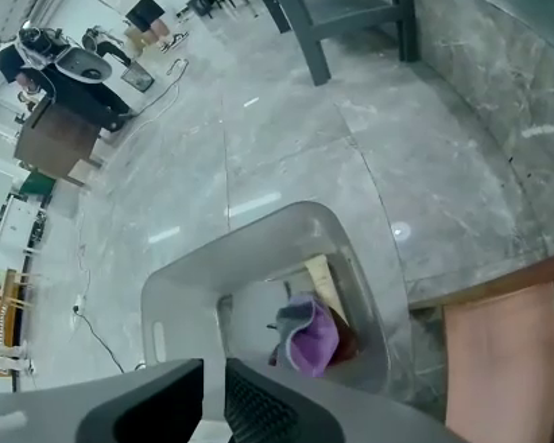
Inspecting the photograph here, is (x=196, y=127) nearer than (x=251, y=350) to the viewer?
No

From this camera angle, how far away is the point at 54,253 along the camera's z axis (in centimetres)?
128.9

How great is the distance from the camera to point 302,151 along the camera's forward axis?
61.3cm

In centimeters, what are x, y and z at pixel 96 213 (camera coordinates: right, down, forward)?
(-122.1, -11.1, 105.4)

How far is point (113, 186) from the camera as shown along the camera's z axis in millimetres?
1062

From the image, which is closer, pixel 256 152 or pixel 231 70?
pixel 256 152

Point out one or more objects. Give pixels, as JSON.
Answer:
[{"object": "grey marble floor", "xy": [445, 115]}]

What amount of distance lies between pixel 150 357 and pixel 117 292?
2.056 ft

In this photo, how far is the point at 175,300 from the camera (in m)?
0.379

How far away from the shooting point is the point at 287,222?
0.989ft

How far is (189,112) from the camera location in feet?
3.237

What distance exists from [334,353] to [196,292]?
1.108 ft

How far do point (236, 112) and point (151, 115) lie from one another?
887 millimetres

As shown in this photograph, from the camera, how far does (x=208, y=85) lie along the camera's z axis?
3.382ft

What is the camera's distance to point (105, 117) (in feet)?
4.265

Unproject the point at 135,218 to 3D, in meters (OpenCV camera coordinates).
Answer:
(-0.659, -0.035, 0.811)

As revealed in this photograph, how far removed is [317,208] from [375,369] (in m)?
0.336

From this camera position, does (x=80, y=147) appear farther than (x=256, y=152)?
Yes
